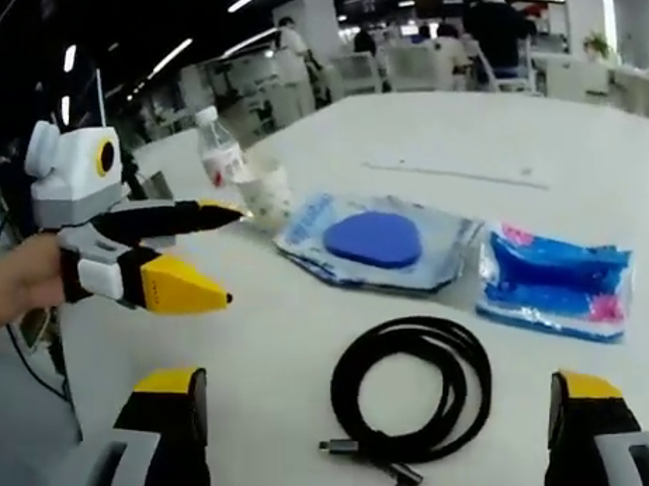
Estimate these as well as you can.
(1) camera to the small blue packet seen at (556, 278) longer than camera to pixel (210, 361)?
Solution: no
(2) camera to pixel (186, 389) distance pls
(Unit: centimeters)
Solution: 8.3 centimetres
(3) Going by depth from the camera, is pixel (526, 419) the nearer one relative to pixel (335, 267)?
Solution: yes
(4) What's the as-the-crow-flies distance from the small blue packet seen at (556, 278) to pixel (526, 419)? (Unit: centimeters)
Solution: 11.6 centimetres
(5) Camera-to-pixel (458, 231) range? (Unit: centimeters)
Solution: 27.0 centimetres
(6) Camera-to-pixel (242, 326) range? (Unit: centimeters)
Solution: 27.3 centimetres
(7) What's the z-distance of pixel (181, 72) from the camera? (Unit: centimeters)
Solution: 448.1 centimetres
